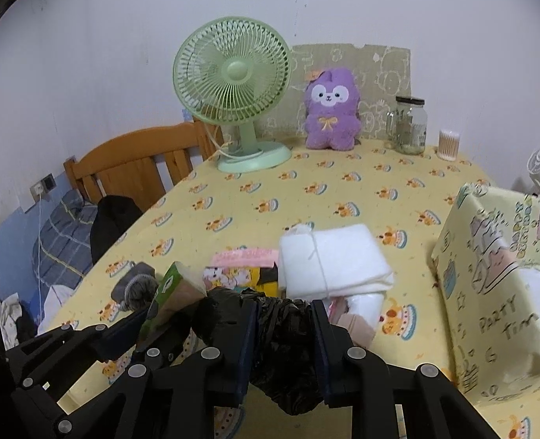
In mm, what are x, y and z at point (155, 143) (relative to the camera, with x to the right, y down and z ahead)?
(-401, -276, 760)

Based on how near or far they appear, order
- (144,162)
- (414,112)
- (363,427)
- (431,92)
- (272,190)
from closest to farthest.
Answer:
1. (363,427)
2. (272,190)
3. (414,112)
4. (431,92)
5. (144,162)

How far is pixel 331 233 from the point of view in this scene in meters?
0.205

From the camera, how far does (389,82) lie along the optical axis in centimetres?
51.4

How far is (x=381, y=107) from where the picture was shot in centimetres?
56.0

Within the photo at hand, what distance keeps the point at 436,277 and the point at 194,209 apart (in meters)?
0.361

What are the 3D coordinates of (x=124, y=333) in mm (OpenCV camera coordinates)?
(-89, 65, 114)

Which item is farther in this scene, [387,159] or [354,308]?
[387,159]

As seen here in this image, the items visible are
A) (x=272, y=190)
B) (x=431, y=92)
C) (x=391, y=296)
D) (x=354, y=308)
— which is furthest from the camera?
(x=431, y=92)

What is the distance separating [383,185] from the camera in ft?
1.228

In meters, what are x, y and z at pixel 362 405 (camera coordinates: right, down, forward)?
(0.025, 0.050, 0.048)

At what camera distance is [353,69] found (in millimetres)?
526

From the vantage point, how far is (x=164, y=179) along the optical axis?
861 mm

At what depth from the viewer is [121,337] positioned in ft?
0.363

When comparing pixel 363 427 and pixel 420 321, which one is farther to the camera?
pixel 420 321

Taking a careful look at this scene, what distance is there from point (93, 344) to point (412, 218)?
357 mm

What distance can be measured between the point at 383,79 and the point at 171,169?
0.736 meters

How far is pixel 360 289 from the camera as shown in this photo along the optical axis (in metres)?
0.171

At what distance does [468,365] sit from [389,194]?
287 mm

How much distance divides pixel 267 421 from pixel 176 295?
0.104 meters

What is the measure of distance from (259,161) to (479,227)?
0.438m

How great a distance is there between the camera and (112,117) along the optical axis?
0.761 m

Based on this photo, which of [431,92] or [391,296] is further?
[431,92]
